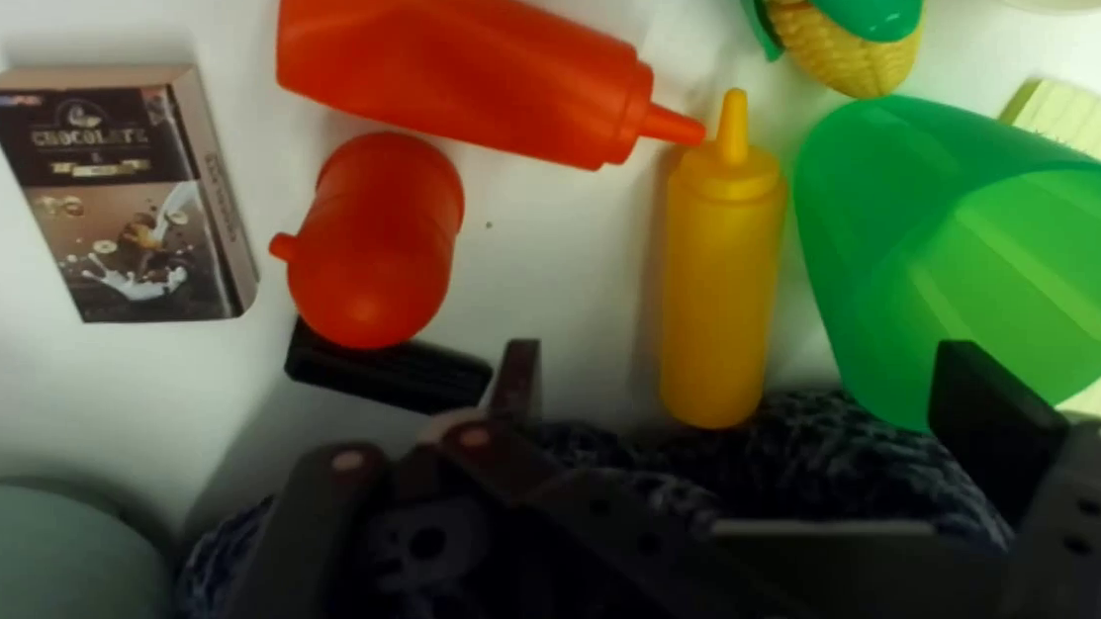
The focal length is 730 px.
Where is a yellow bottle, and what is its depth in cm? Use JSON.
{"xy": [718, 301], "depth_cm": 22.5}
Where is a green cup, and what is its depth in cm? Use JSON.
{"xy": [985, 272], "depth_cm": 20.6}
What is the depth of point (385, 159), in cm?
20.3
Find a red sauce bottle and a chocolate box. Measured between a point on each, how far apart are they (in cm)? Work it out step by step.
Red sauce bottle: at (461, 63), depth ≈ 17.3 cm
Chocolate box: at (120, 203), depth ≈ 19.9 cm
Difference in the image plane ≈ 10.3 cm
Depth difference = 19.9 - 17.3 = 2.6 cm
Total distance = √(difference in the image plane² + depth difference²) = √(10.3² + 2.6²) = 10.6 cm
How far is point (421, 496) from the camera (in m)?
0.111
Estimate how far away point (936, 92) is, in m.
0.225
